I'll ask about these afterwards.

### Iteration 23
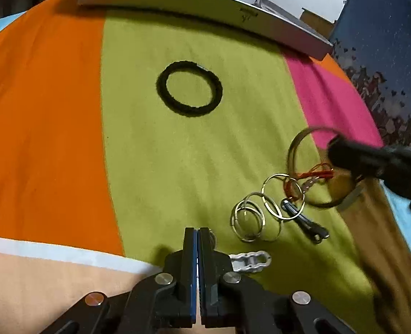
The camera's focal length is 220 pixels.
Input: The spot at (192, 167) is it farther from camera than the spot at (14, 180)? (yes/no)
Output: Yes.
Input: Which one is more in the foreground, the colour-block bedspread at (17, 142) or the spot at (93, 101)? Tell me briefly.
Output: The colour-block bedspread at (17, 142), I think.
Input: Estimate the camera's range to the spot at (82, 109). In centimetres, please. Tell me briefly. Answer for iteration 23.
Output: Roughly 13.6 cm.
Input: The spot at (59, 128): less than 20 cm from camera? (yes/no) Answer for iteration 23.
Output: Yes.

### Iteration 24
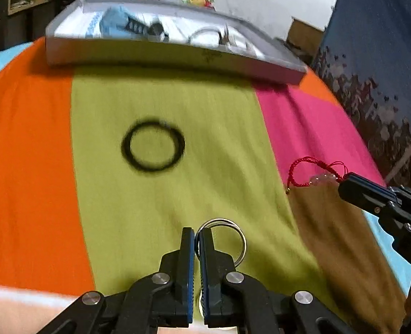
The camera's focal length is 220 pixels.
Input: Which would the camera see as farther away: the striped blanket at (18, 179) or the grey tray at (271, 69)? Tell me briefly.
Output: The grey tray is more distant.
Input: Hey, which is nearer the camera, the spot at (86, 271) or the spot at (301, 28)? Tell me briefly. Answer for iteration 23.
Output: The spot at (86, 271) is in front.
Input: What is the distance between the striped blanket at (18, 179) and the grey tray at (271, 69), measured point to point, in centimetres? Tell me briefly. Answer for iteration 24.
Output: 30.7 cm or so.
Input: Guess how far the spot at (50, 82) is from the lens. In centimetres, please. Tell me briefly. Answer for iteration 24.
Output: The depth is 17.5 cm.
